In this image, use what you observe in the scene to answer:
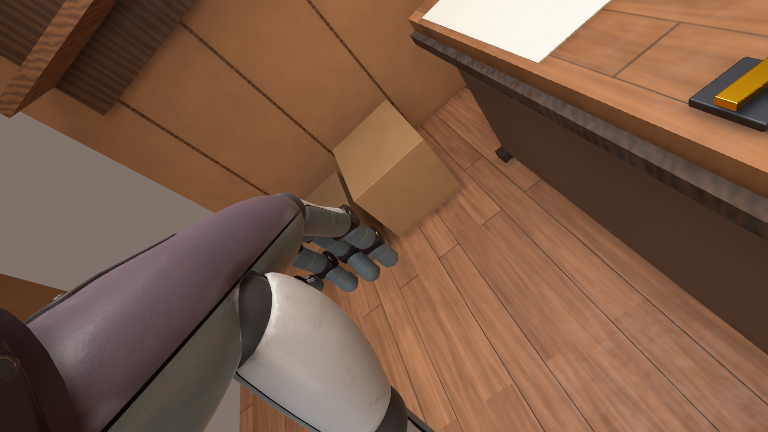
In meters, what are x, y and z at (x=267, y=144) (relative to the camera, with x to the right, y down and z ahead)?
(-0.730, -0.448, 2.013)

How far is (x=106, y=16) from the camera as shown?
1406 millimetres

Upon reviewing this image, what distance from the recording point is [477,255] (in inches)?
58.96

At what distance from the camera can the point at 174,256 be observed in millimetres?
72

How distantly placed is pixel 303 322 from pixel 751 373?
4.271 ft

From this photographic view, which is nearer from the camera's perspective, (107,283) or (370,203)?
(107,283)

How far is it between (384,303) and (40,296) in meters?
2.646

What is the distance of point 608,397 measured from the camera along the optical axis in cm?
98.6

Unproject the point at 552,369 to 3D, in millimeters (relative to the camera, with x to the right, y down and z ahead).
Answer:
(581, 529, 1107)

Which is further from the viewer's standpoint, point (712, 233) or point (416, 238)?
point (416, 238)

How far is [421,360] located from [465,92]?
1.681 meters

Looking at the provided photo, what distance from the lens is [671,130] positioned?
1.448 feet

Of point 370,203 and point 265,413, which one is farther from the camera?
point 265,413

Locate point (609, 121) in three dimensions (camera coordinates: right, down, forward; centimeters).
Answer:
(38.6, -16.2, 55.0)

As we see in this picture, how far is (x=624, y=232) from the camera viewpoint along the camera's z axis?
1037mm

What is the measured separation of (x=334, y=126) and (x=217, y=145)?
711 mm

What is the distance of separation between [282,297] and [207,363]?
0.072ft

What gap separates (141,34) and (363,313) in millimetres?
1716

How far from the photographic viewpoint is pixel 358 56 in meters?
1.863

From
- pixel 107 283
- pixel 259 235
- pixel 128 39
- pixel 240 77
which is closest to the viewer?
pixel 107 283

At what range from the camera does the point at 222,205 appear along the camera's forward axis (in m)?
2.172

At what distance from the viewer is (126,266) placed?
7.0cm

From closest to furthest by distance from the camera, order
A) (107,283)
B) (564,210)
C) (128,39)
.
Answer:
(107,283), (564,210), (128,39)
